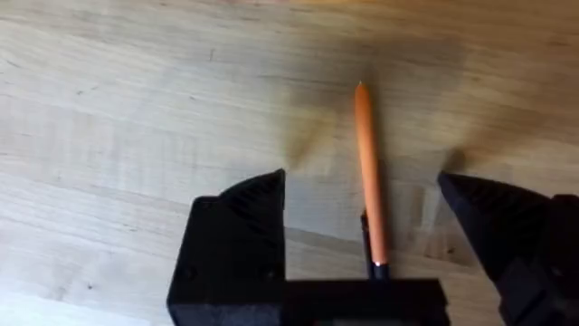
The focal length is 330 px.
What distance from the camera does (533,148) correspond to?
0.206 metres

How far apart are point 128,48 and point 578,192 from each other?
29.9 cm

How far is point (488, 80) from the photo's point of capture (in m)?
0.204

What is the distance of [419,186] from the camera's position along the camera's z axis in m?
0.212

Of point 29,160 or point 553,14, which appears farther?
point 29,160

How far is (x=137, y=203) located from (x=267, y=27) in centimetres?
14.3

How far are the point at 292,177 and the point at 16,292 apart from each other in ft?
0.691

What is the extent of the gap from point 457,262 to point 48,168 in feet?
0.915

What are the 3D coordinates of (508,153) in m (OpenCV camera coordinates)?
(0.140, -0.008, 0.208)

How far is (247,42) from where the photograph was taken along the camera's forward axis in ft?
0.679

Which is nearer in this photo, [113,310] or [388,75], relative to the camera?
[388,75]

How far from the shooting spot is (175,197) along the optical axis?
8.62 inches

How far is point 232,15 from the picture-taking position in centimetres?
20.6

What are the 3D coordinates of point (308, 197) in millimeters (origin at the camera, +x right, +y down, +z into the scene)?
(14, 20, 216)

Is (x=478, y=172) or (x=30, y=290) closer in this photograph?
(x=478, y=172)

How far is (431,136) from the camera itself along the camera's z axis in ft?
0.684

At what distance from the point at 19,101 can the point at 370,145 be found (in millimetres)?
231

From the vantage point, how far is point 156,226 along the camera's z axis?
0.222 meters

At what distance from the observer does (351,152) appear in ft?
0.696

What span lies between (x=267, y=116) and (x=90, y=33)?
12.5 cm

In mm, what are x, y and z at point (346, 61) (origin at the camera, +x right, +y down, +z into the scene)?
(37, -66, 206)
